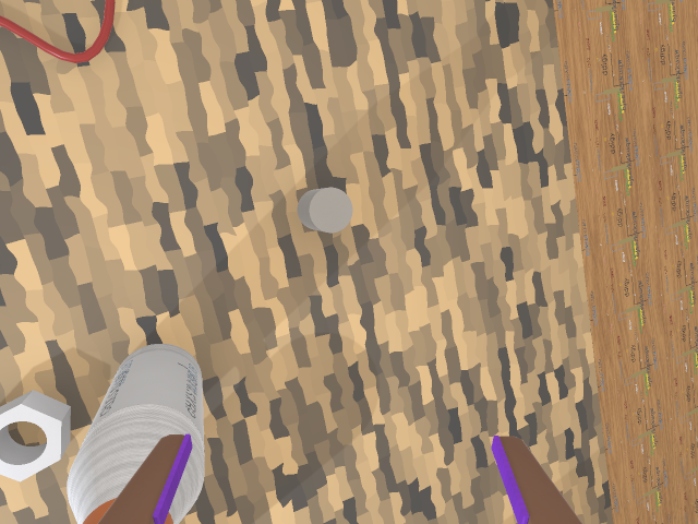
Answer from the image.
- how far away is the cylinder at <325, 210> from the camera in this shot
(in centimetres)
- Approximately 27 centimetres.
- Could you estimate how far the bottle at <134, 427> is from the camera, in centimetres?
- I'd estimate 18 centimetres.
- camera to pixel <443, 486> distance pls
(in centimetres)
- About 37 centimetres.
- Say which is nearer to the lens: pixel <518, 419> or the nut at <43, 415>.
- The nut at <43, 415>, I think.
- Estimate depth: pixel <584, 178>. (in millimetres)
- Somewhere near 1284 millimetres.
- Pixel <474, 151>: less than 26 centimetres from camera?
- No.
